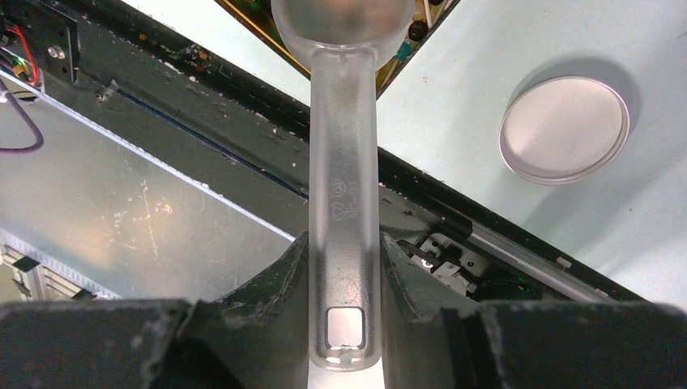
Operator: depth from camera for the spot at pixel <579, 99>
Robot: 25.0 cm
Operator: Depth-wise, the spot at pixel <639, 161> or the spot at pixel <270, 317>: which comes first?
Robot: the spot at pixel <270, 317>
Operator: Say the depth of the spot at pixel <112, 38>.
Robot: 34.5 cm
